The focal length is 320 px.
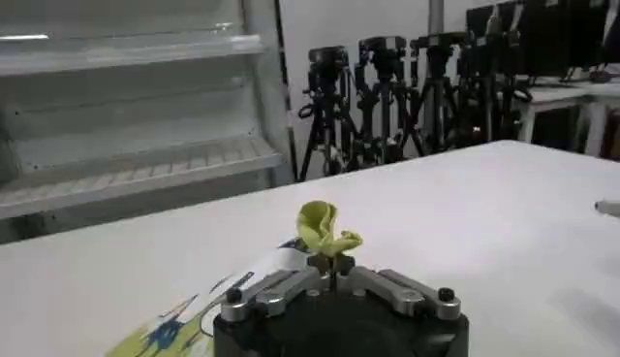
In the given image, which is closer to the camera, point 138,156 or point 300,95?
point 138,156

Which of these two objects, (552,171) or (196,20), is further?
(196,20)

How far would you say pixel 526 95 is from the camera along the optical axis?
4.218ft

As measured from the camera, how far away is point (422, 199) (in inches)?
20.46

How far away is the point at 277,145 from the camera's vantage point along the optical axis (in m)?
1.116

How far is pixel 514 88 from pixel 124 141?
1620mm

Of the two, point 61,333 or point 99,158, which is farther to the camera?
point 99,158

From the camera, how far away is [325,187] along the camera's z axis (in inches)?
23.80

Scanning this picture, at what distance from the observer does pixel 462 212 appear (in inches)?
18.35

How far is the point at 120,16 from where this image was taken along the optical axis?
3.747 ft

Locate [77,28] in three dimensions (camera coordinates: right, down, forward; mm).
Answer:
(-817, -539, 1111)

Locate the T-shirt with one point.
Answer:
[325,230]

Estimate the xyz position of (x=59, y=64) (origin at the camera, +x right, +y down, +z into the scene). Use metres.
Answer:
(-0.642, -0.301, 0.809)

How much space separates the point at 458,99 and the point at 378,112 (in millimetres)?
358

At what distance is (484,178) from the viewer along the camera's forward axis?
582mm

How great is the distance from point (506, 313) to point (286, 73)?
79.6cm

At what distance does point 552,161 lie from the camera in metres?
0.623

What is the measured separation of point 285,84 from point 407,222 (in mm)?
610
